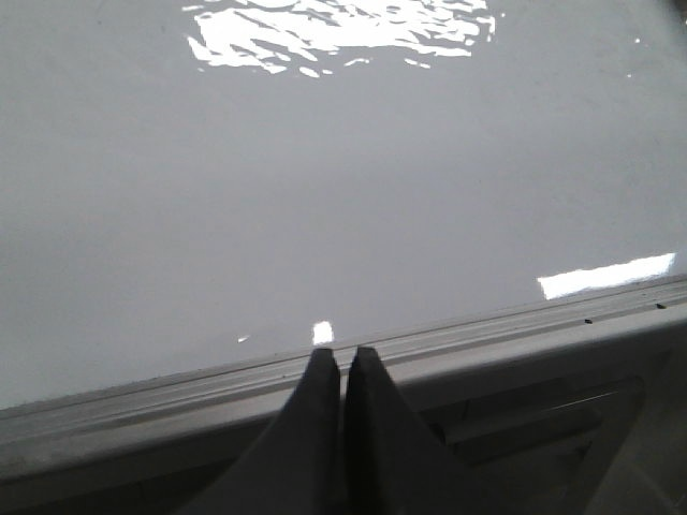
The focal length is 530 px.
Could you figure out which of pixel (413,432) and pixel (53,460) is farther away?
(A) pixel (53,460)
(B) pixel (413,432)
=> A
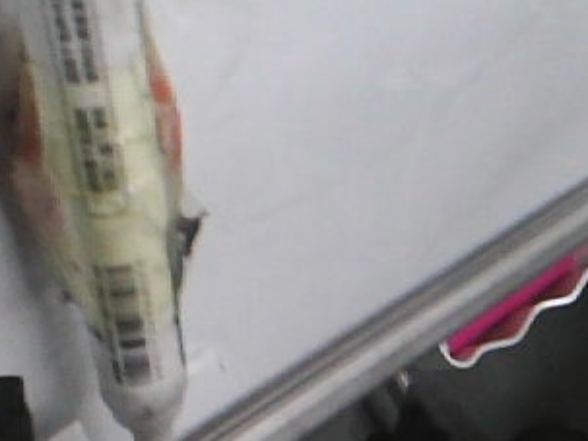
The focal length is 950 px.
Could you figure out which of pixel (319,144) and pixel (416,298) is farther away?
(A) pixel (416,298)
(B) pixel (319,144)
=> A
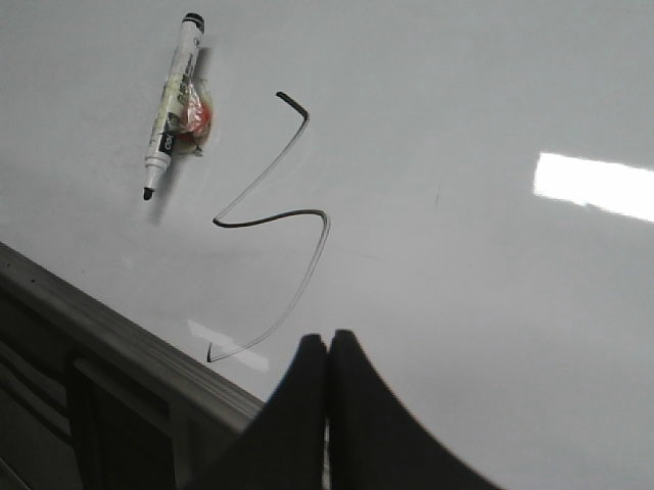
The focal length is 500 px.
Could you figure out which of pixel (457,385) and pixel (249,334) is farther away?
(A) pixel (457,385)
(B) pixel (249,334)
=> B
